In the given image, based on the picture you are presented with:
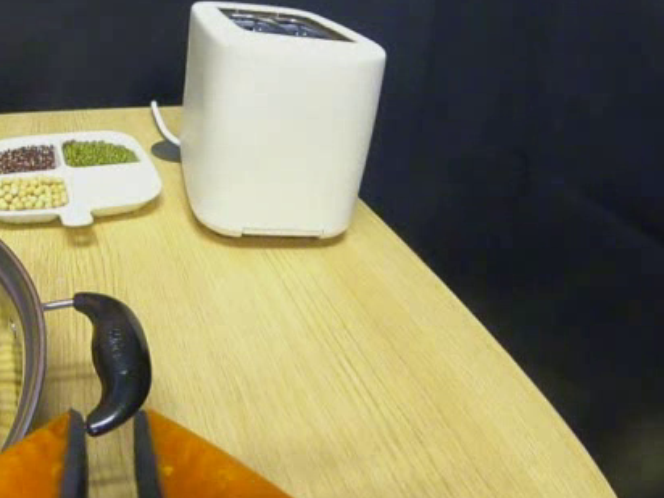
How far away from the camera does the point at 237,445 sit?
234 millimetres

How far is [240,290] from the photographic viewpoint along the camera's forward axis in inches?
13.16

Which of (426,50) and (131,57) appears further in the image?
(426,50)

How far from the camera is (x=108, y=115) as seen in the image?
1.776ft

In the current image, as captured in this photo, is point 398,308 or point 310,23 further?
point 310,23

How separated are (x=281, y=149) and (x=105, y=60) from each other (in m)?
0.41

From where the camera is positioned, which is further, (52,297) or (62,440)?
(52,297)

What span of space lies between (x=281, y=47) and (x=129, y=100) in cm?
43.3

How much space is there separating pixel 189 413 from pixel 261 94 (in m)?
0.21

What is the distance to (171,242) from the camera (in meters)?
0.36

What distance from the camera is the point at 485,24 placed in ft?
2.33

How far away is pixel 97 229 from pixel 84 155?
4.52 inches

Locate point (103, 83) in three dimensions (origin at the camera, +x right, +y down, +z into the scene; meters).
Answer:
(-0.293, -0.254, 0.604)

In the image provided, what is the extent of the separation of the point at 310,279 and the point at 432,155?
1.821 ft

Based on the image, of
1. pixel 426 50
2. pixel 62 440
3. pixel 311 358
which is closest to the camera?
pixel 62 440

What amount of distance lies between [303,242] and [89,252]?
163 millimetres

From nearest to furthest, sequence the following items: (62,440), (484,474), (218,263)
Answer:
(62,440), (484,474), (218,263)

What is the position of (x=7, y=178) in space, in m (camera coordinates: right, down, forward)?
(-0.260, -0.064, 0.353)

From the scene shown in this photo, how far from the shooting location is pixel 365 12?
727mm

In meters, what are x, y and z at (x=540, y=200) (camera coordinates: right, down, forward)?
(0.333, -0.069, 0.753)

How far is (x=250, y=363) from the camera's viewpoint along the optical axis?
283mm

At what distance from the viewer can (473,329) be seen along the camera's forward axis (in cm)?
35.9

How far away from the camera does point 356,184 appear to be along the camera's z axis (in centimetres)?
37.5
